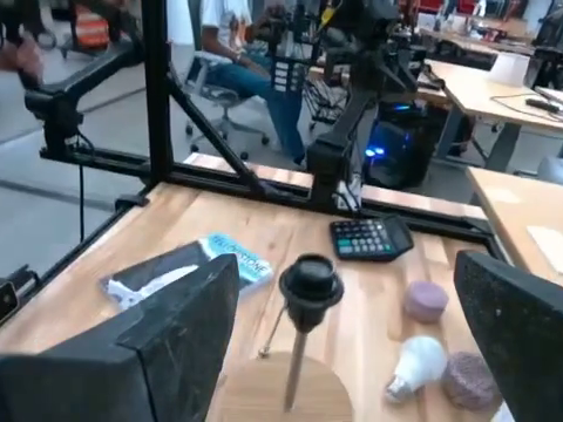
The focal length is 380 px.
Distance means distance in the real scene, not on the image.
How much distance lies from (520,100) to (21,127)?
331.5 cm

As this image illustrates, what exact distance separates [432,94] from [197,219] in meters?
1.608

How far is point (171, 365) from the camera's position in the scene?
0.220 ft

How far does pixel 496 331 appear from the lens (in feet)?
0.273

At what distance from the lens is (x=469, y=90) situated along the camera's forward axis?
2.015m

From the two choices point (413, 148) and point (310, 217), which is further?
point (413, 148)

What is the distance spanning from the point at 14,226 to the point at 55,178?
0.497 m

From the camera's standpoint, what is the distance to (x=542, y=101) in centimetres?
189.3

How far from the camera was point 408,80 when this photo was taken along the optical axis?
1.837 ft

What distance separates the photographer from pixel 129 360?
5.6 centimetres

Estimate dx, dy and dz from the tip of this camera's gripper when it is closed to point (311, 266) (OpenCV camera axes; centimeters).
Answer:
(0.5, 2.7, 20.2)

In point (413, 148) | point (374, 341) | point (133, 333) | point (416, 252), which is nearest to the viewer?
point (133, 333)

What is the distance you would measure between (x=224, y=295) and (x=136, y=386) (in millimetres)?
37

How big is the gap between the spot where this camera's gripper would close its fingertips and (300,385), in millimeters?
362

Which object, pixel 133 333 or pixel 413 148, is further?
pixel 413 148

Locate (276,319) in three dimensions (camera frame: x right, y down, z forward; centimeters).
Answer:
(-0.6, 15.5, 54.6)

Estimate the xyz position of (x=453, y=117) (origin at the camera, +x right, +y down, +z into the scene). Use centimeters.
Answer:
(128.8, -69.8, 273.6)

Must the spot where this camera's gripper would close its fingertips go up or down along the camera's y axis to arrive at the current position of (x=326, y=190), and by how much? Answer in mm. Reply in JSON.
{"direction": "up", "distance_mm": 62}

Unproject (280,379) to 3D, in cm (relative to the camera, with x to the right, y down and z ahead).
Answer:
(0.0, 19.0, 42.9)

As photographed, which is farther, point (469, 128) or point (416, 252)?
point (469, 128)

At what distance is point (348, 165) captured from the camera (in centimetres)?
76.9

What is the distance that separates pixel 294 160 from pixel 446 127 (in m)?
1.184

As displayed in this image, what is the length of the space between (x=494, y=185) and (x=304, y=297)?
0.962 meters

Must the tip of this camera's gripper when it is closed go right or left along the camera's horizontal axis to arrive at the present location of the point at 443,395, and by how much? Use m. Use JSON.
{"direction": "right", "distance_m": 0.184}

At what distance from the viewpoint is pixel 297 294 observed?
11.85 inches

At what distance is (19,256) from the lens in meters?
1.759

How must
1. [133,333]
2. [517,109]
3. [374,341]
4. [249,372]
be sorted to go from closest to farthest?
1. [133,333]
2. [249,372]
3. [374,341]
4. [517,109]
